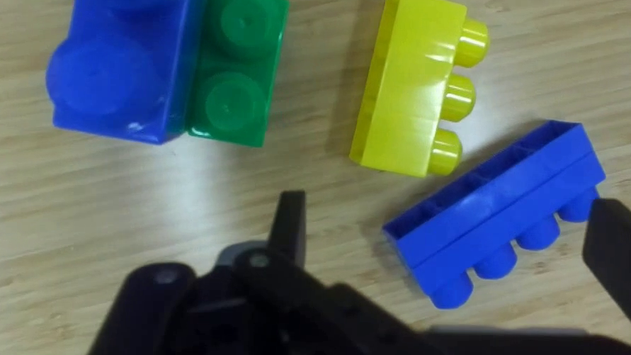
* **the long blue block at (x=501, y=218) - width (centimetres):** 5.6
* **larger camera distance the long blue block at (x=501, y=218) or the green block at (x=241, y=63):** long blue block
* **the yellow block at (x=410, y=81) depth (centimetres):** 26.5
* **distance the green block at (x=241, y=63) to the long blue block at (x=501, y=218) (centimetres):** 16.2
